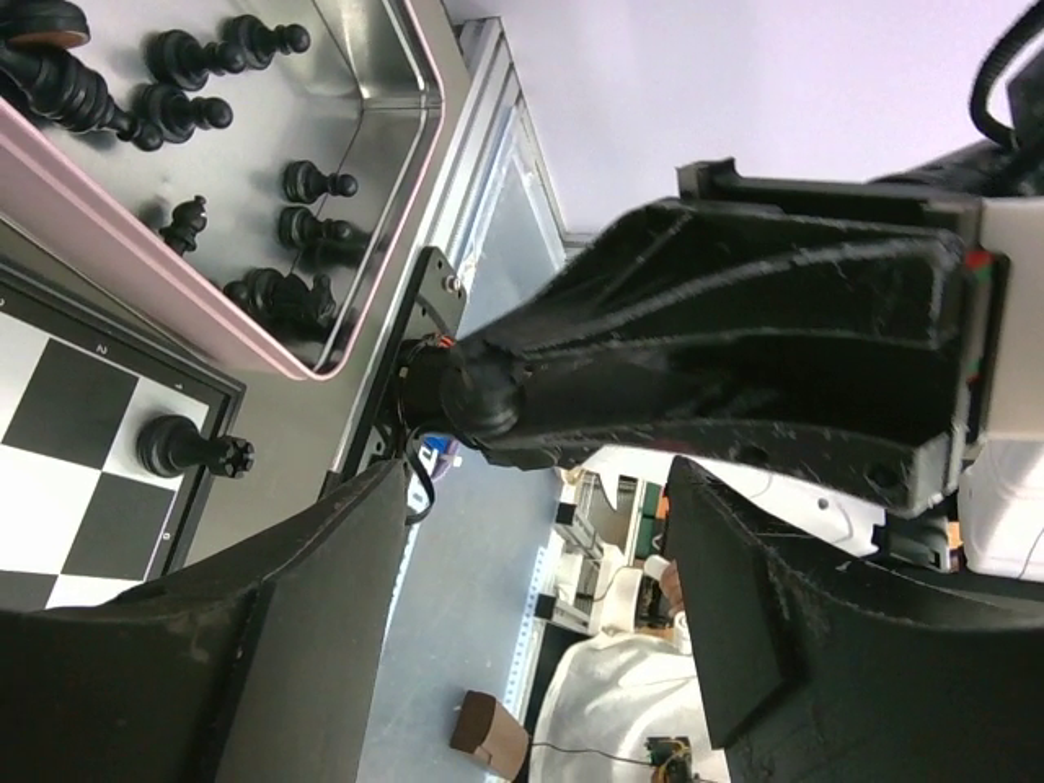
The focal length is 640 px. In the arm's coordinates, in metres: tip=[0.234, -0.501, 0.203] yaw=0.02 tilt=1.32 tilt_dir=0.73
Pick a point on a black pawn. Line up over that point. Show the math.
Black pawn: pixel (180, 61)
Going straight down, the gripper lands at: (61, 422)
Error right in the image ≈ 0.061 m
Error up in the image ≈ 0.125 m
Image right, in the arm's axes = (cos(yaw), sin(yaw)) = (cos(0.02), sin(0.02)) = (1.000, 0.020)
Image up, in the arm's axes = (-sin(yaw), cos(yaw)) = (-0.020, 1.000)
Move = error right × image right + error up × image up = 0.061 × (1.000, 0.020) + 0.125 × (-0.020, 1.000) = (0.058, 0.126) m
New position = tip + move = (0.234, -0.501) + (0.058, 0.126) = (0.292, -0.375) m
Distance to move = √(0.058² + 0.126²) = 0.139 m
Lined up already (within 0.02 m)? 0.139 ≥ 0.02, so no
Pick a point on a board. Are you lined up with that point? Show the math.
Board: pixel (92, 526)
Going straight down, the gripper lands at: (61, 422)
Error right in the image ≈ 0.006 m
Error up in the image ≈ -0.039 m
Image right, in the arm's axes = (cos(yaw), sin(yaw)) = (cos(0.02), sin(0.02)) = (1.000, 0.020)
Image up, in the arm's axes = (-sin(yaw), cos(yaw)) = (-0.020, 1.000)
Move = error right × image right + error up × image up = 0.006 × (1.000, 0.020) + (-0.039) × (-0.020, 1.000) = (0.007, -0.039) m
New position = tip + move = (0.234, -0.501) + (0.007, -0.039) = (0.241, -0.540) m
Distance to move = √(0.007² + (-0.039)²) = 0.040 m
Lined up (within 0.02 m)? 0.040 ≥ 0.02, so no
